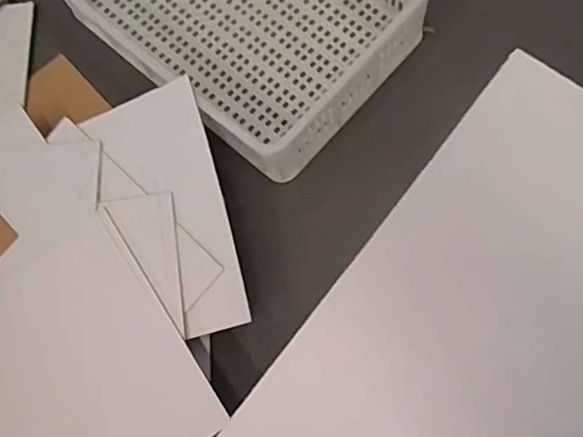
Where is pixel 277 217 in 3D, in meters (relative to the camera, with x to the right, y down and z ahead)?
(-0.021, -0.001, 0.929)

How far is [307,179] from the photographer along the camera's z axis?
941 millimetres

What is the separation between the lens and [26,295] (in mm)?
896

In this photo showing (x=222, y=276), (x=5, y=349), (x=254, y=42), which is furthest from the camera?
(x=254, y=42)

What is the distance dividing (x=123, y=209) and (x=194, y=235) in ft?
0.429

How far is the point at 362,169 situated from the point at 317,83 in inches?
7.00

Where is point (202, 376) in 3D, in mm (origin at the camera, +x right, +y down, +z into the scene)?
(-129, 235, 792)

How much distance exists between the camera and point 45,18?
42.46 inches

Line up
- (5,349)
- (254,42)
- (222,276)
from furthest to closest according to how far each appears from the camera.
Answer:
(254,42)
(5,349)
(222,276)

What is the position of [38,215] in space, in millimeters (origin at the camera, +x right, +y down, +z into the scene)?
(-412, -4, 911)

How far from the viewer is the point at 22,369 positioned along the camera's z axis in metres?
0.882

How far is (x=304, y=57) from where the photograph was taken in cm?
99.6

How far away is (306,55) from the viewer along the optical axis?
99.9cm

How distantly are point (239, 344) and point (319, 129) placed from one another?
0.387 meters

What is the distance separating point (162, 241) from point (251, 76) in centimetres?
35.6

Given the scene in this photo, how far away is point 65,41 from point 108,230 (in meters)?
0.430

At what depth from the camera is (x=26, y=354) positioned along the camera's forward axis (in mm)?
885

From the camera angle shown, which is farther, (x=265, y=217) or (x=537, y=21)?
(x=537, y=21)

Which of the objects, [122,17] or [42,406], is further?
[122,17]

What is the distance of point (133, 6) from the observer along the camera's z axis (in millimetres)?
1067

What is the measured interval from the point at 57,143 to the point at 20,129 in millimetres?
102

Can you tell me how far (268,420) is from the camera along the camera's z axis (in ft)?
1.356

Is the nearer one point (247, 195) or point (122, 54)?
point (247, 195)
